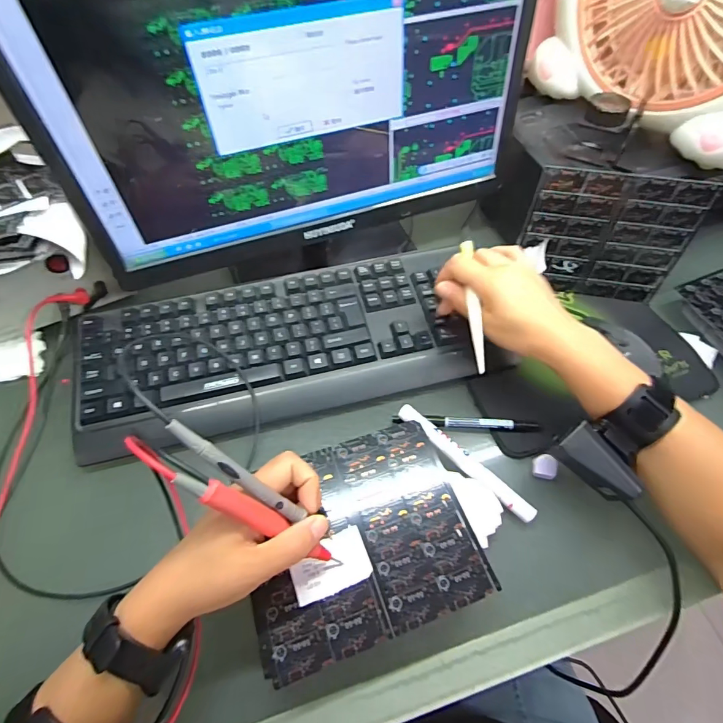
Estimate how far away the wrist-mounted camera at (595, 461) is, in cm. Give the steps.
Opposite edges: (571, 431), (635, 499)
Physical span across the line of sight ≈ 7.6 cm
Span in pixels = √((635 - 571)² + (499 - 431)²) = 93 px
Focal length ≈ 420 px
Distance = focal length · physical span / span in pixels = 420 · 7.6 / 93 = 34.3 cm
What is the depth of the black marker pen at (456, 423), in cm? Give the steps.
Opposite edges: (391, 419), (540, 427)
Physical span across the line of sight ≈ 14.4 cm
Span in pixels = √((540 - 391)² + (427 - 419)²) = 149 px
Distance = focal length · physical span / span in pixels = 420 · 14.4 / 149 = 40.6 cm
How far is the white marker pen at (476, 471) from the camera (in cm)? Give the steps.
Opposite edges: (400, 409), (534, 519)
Physical span across the line of sight ≈ 15.7 cm
Span in pixels = √((534 - 400)² + (519 - 409)²) = 173 px
Distance = focal length · physical span / span in pixels = 420 · 15.7 / 173 = 38.1 cm
